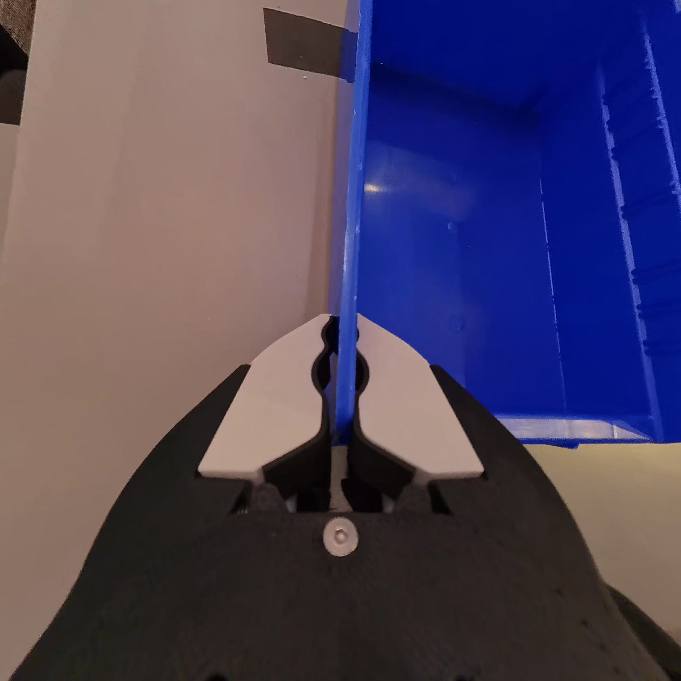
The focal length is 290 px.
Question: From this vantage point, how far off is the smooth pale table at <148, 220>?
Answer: Approximately 0.178 meters.

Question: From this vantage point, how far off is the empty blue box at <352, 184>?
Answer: Approximately 0.101 meters.

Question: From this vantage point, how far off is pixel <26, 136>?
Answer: Approximately 0.169 meters.

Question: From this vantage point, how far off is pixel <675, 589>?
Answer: Approximately 0.224 meters.

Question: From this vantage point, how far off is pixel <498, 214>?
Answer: Approximately 0.234 meters.

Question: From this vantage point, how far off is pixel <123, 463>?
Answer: Approximately 0.157 meters.

